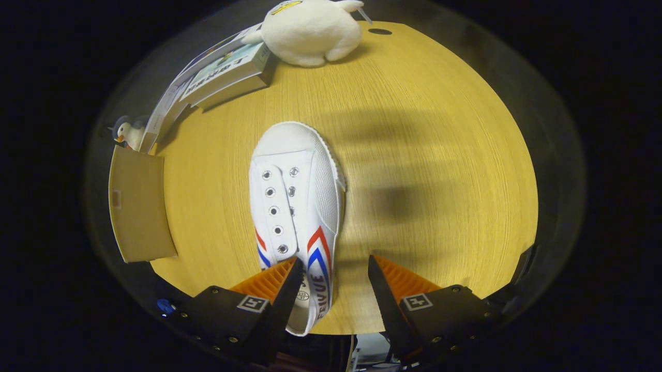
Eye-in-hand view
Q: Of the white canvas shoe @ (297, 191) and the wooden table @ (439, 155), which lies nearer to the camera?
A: the white canvas shoe
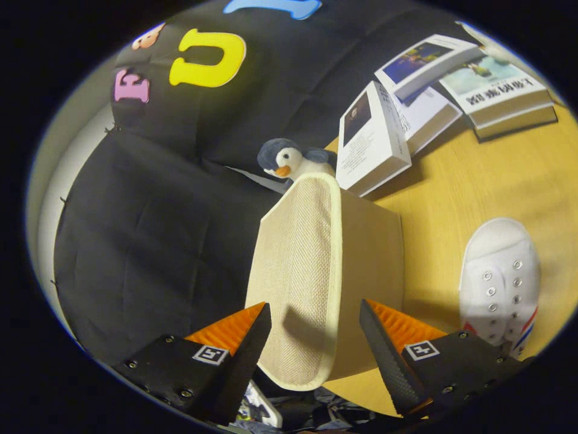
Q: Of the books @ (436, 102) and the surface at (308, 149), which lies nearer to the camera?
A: the books @ (436, 102)
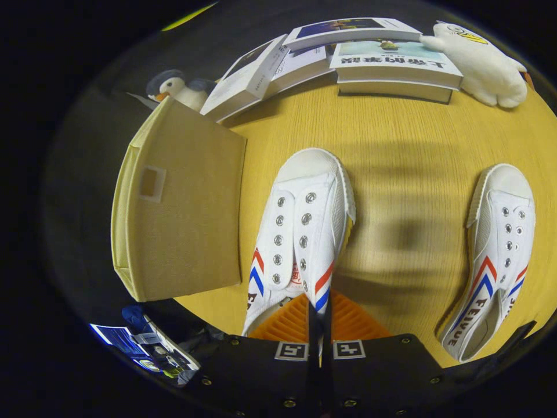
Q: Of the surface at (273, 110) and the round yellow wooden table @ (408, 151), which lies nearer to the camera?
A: the round yellow wooden table @ (408, 151)
